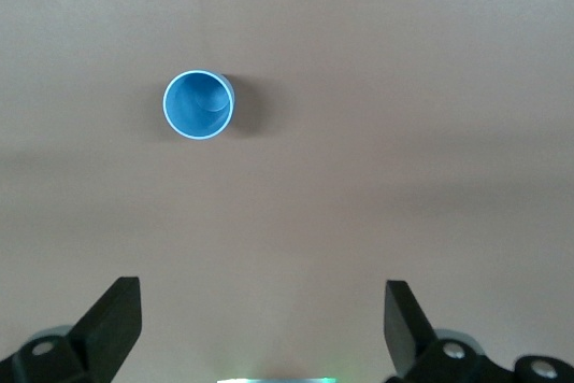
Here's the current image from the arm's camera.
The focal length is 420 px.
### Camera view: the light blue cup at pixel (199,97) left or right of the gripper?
Left

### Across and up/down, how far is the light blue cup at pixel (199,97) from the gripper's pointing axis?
Left by 11.5 centimeters, up by 6.7 centimeters

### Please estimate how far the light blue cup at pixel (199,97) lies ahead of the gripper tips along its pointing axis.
~41.9 centimeters

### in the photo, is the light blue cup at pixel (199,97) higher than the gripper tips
Yes

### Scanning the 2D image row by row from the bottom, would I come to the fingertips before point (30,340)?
No

